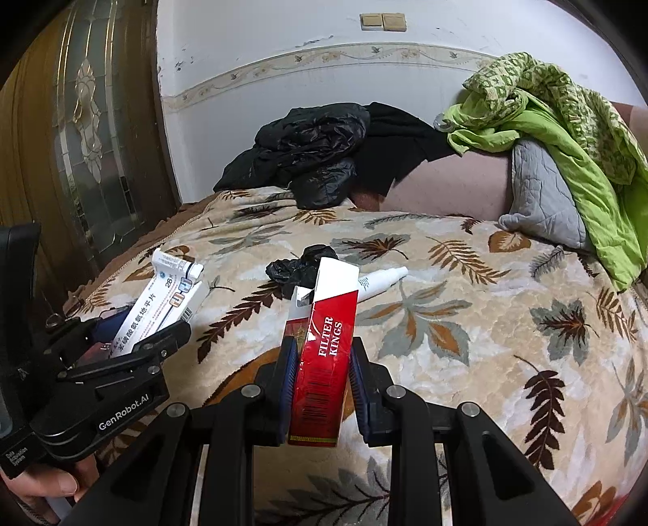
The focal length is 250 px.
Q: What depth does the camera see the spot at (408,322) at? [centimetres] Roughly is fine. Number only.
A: 28
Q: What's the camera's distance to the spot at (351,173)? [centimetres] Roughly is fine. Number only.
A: 62
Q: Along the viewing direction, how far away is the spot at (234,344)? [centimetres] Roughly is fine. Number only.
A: 26
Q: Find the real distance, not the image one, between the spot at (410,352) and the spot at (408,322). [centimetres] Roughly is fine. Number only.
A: 5
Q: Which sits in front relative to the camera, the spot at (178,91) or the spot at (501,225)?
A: spot at (501,225)
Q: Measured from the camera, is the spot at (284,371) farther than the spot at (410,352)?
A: no
